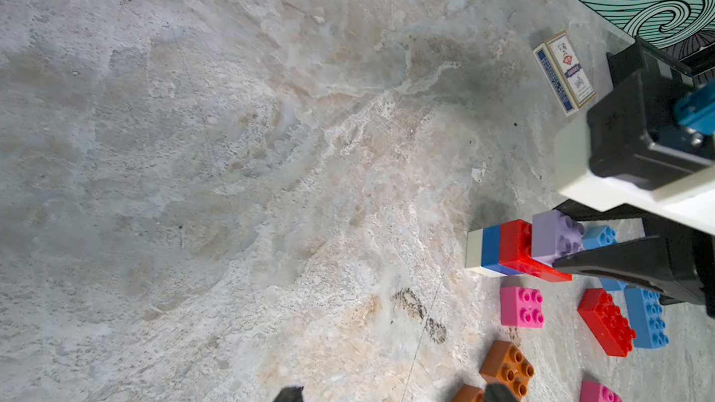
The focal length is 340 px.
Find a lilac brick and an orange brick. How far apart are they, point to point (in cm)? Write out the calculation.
Lilac brick: pixel (557, 230), depth ≈ 24.7 cm
Orange brick: pixel (506, 369), depth ≈ 27.2 cm
Gap in the image plane ≈ 10.9 cm
Depth gap = 27.2 - 24.7 = 2.5 cm
Total distance = sqrt(gap in the image plane^2 + depth gap^2) = sqrt(10.9^2 + 2.5^2) = 11.2 cm
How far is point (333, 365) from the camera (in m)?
0.226
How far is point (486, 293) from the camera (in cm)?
30.2
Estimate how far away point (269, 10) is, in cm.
26.3
